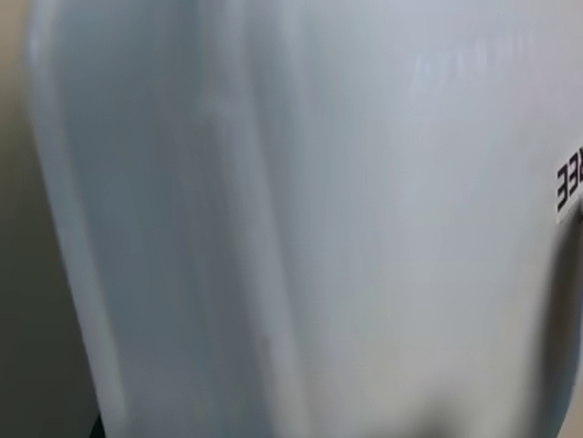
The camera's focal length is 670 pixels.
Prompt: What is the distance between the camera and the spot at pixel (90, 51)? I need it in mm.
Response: 66 mm.

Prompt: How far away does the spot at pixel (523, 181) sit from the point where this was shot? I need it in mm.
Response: 94 mm.

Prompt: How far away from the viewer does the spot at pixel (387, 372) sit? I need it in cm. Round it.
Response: 7 cm.

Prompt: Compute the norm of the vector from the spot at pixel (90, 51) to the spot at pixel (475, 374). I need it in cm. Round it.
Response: 6 cm.

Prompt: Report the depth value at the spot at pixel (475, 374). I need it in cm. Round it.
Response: 8 cm.

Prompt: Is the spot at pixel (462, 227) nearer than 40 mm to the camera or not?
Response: Nope.

